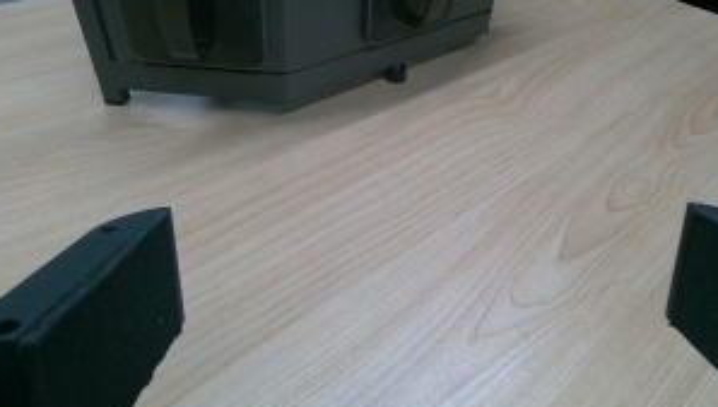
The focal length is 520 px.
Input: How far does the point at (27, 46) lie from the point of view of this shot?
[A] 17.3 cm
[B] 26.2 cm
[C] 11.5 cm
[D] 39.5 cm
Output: [D] 39.5 cm
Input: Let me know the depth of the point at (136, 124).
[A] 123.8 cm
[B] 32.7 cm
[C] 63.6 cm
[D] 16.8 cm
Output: [B] 32.7 cm
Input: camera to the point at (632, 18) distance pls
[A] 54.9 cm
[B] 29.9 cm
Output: [A] 54.9 cm
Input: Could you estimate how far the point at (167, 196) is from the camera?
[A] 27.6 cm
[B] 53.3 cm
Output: [A] 27.6 cm
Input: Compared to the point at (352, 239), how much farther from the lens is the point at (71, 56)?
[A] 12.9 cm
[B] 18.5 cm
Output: [A] 12.9 cm
